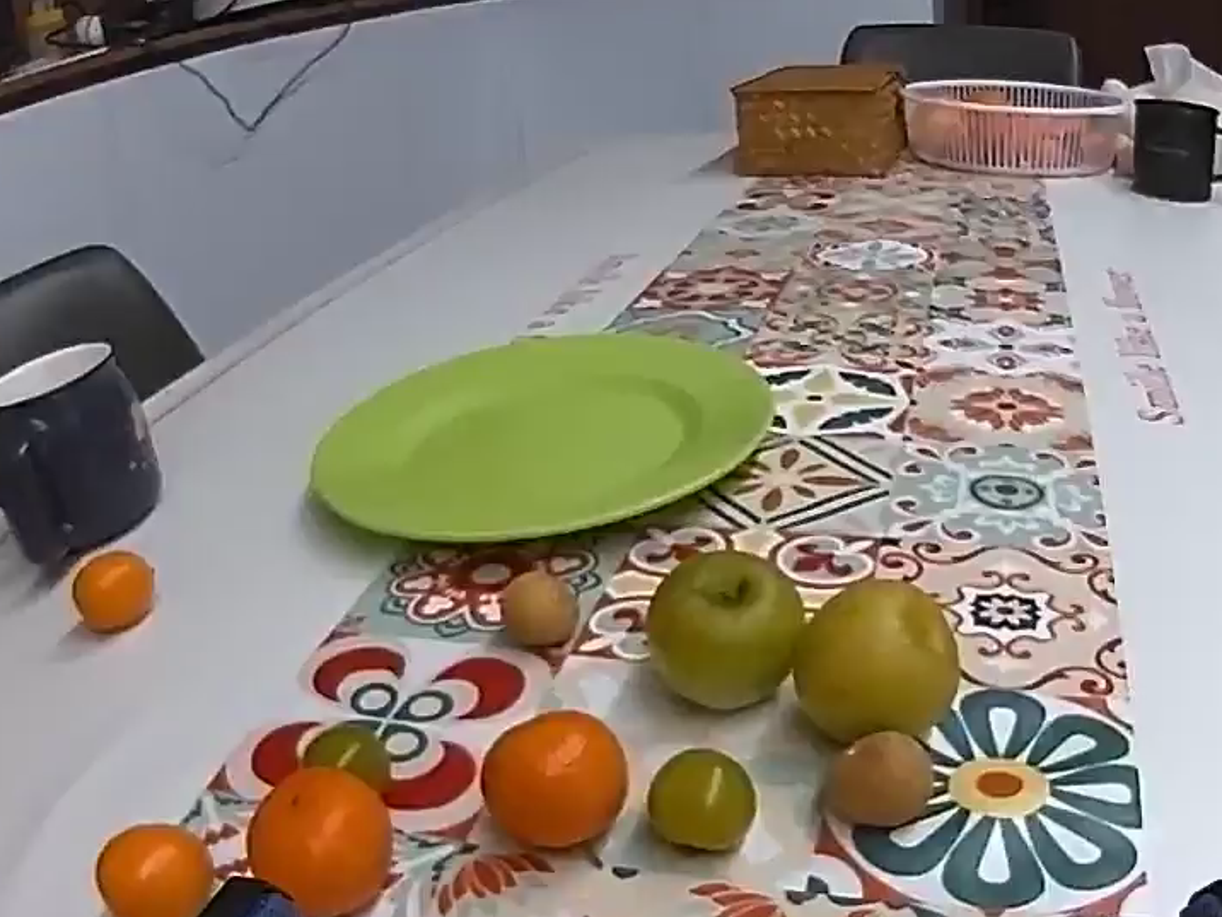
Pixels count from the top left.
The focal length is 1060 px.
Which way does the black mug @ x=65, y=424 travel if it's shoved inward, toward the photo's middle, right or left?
right
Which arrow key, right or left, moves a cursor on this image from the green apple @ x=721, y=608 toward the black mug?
left
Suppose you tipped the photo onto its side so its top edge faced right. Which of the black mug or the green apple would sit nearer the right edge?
the black mug
